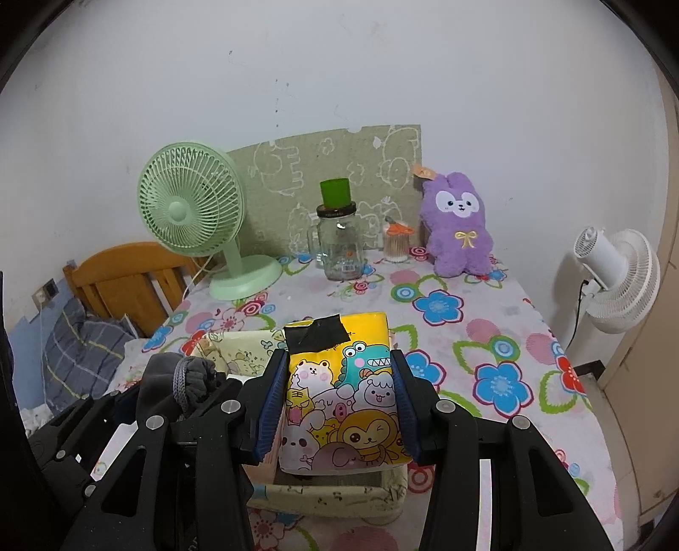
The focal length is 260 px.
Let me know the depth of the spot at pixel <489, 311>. ~0.366 metres
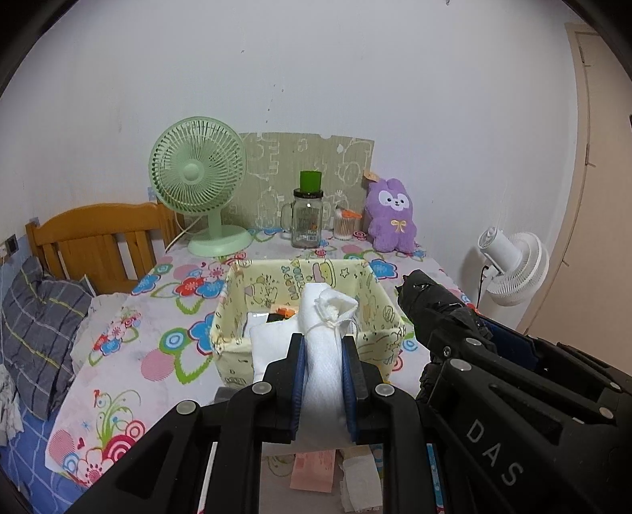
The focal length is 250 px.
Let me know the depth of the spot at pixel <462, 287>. ~0.911 metres
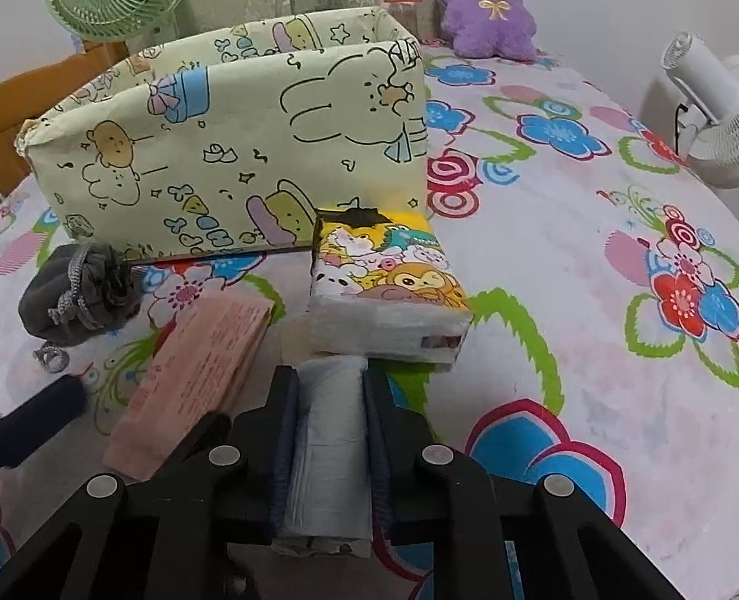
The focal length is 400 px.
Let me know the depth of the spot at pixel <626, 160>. ~0.252 metres
